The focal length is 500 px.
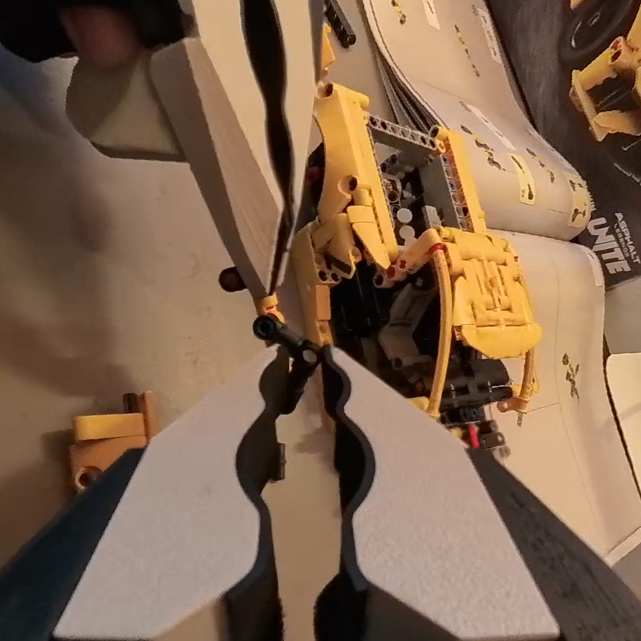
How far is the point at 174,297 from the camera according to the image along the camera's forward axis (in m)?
0.213

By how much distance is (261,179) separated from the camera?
0.458ft

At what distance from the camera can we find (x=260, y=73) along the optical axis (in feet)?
0.526

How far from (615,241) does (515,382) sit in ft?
0.727

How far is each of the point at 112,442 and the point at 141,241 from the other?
89 millimetres

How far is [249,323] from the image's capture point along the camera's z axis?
23.2 centimetres

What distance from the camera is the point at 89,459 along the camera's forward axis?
6.19 inches

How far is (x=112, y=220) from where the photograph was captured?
0.685ft

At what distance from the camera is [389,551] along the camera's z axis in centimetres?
7.0

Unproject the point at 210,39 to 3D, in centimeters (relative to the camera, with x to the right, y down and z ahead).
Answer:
(-2.5, -6.2, 12.6)

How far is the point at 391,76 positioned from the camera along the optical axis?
375 millimetres

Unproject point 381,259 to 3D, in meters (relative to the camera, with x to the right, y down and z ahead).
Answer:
(0.027, -0.025, 0.231)

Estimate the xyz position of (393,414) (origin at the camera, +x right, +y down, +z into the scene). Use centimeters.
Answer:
(1.5, 2.0, 10.3)

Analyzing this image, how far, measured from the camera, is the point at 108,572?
66 mm
